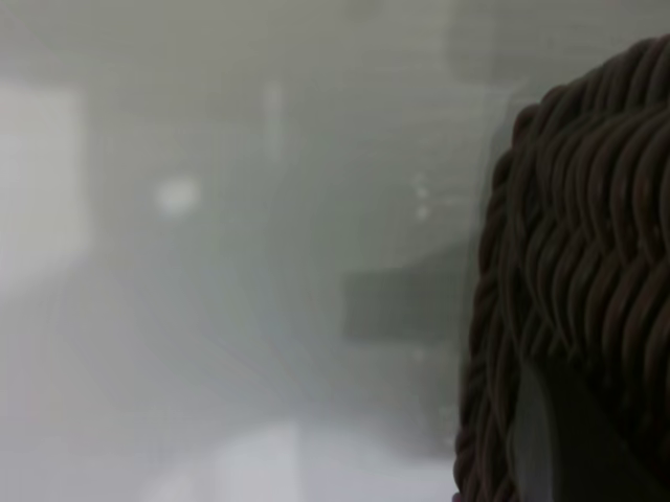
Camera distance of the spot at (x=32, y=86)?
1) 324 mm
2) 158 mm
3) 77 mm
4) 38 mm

2) 158 mm

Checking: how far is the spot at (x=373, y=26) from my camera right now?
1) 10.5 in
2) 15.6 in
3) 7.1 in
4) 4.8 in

3) 7.1 in

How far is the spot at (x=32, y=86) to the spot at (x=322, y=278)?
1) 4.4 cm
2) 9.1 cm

2) 9.1 cm

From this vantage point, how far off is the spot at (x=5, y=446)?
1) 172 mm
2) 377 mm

1) 172 mm

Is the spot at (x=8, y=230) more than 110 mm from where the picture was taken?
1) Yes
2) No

1) Yes

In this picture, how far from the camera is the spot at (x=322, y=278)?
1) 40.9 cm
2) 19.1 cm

2) 19.1 cm

